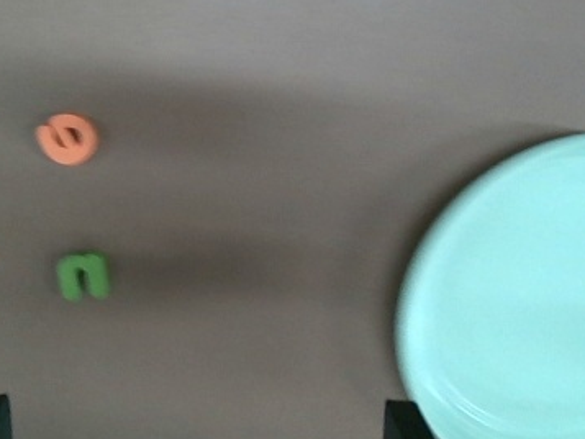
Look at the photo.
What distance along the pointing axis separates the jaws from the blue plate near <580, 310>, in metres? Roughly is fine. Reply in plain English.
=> The axial distance from the jaws to the blue plate near <580, 310> is 0.18 m.
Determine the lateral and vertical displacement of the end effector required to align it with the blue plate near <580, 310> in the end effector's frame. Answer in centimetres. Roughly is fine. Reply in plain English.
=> To line the gripper up with the blue plate near <580, 310> in its own frame, it should move 20 cm to the right and 3 cm down.
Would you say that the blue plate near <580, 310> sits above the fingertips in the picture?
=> Yes.
